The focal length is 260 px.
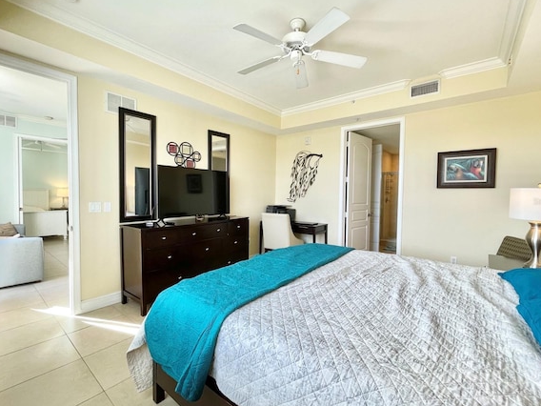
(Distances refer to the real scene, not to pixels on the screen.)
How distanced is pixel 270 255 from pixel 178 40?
7.32ft

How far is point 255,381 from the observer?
1010mm

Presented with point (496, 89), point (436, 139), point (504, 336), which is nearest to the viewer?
point (504, 336)

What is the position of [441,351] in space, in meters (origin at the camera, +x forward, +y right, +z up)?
(0.98, 0.63, -0.54)

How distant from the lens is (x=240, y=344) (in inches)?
42.8

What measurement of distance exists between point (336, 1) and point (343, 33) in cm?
42

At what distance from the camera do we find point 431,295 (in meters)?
1.49

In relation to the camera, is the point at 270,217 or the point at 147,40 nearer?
the point at 147,40

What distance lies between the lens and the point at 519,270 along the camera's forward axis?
168cm

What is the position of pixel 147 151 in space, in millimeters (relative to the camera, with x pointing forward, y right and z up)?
(3123, -1512, 635)

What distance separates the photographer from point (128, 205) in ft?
9.73

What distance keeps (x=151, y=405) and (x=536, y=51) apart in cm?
382

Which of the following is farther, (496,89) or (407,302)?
(496,89)

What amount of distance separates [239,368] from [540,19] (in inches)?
109

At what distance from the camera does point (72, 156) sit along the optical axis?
2.54 meters

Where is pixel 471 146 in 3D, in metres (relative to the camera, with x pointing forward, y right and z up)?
(3.32, 2.53, 0.72)

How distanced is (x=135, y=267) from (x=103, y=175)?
105cm

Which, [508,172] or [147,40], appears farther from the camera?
[508,172]

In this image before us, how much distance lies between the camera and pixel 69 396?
1.61 m

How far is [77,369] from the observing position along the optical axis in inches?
72.8

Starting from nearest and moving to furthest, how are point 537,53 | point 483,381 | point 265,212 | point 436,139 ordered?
1. point 483,381
2. point 537,53
3. point 436,139
4. point 265,212

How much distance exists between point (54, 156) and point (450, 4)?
8.01 metres

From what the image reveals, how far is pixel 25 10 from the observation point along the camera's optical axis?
1.96 meters
